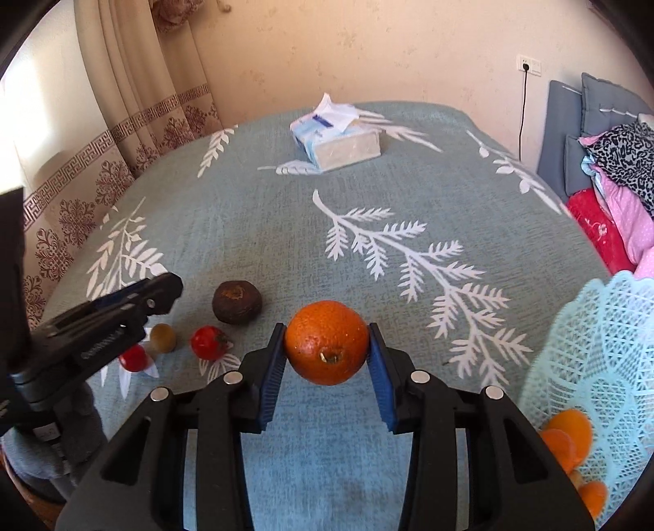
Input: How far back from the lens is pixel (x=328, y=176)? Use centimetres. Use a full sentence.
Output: The distance from the camera to pixel (x=328, y=176) is 30.3 cm.
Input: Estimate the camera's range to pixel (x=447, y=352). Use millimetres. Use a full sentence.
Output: Looking through the camera, pixel (x=447, y=352) is about 148 mm away.
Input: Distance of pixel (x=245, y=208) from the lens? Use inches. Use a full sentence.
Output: In camera coordinates, pixel (x=245, y=208) has a depth of 11.4 in.
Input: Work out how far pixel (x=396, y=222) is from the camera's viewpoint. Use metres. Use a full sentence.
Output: Pixel (x=396, y=222) appears at a camera distance of 0.233 m.
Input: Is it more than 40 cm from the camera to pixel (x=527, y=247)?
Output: No.
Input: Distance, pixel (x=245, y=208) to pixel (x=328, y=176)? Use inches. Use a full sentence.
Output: From pixel (x=245, y=208) to pixel (x=328, y=176) it is 4.3 in.
